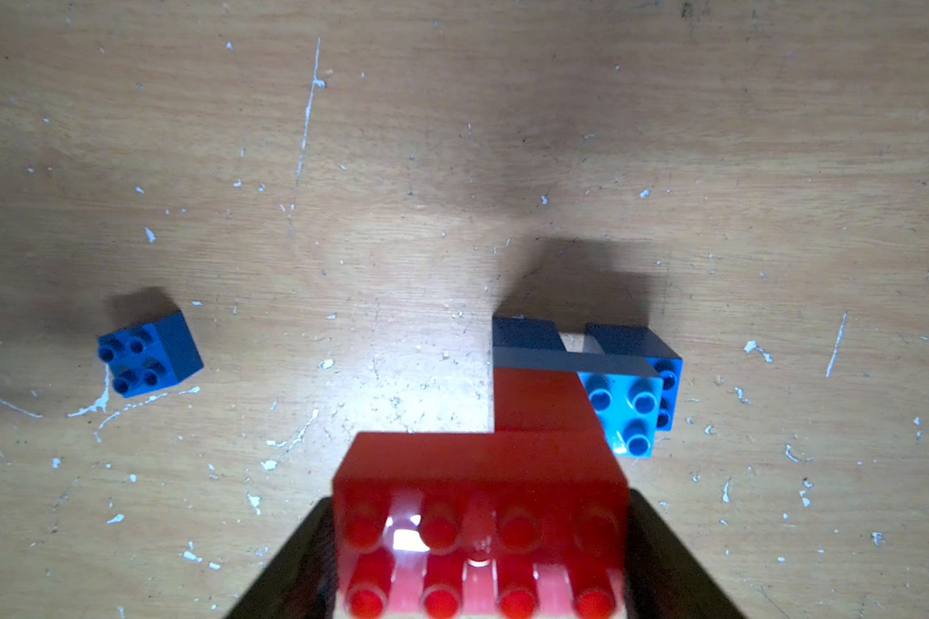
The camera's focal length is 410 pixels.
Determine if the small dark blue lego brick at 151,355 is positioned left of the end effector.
Yes
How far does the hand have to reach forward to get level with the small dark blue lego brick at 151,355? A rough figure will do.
10 cm
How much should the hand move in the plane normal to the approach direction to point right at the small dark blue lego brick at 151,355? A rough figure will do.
Left by 16 cm, down by 3 cm
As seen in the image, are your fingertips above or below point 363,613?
Above
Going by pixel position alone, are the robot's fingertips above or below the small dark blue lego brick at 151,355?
Below
